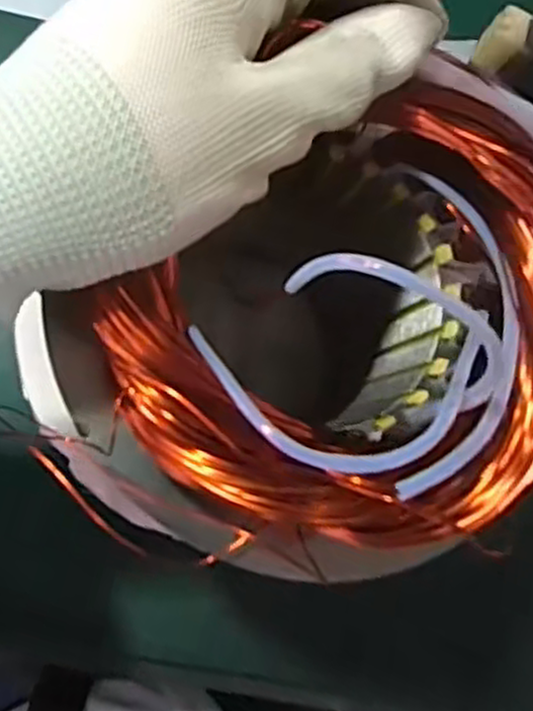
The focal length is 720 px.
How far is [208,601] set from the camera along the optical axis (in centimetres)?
36.3

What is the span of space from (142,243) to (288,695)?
0.264 m

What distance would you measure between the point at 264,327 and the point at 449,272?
0.150 metres

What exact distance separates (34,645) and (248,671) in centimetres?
9.4

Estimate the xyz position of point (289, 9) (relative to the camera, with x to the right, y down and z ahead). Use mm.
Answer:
(7, -89, 176)

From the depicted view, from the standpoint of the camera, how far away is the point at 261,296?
0.371m

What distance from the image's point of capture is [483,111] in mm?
200

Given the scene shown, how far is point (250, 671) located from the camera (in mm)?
363

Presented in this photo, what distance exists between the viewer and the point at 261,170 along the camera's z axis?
16.1 cm

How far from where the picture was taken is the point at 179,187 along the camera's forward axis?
0.151 metres

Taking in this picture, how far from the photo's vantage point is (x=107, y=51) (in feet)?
0.469

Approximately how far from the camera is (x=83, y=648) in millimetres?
332

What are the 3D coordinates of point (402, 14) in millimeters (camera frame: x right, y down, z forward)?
(35, -87, 177)

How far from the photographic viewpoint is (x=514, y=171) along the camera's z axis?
20.2 cm

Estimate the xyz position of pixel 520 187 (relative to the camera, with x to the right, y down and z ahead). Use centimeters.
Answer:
(6.7, -4.7, 20.2)
